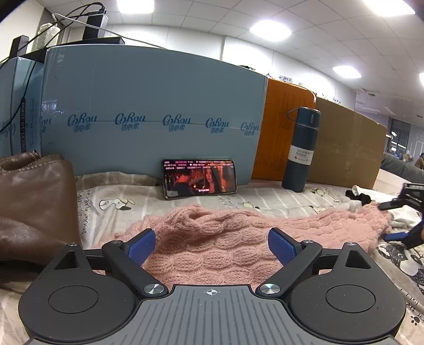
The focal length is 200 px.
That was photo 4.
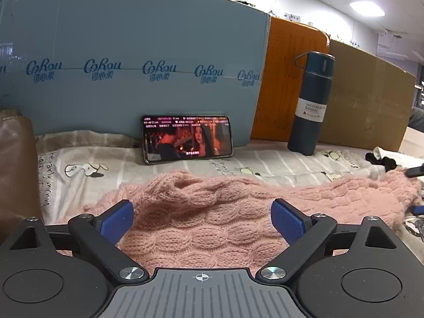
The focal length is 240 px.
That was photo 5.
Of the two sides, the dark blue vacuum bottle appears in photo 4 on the right.
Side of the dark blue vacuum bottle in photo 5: right.
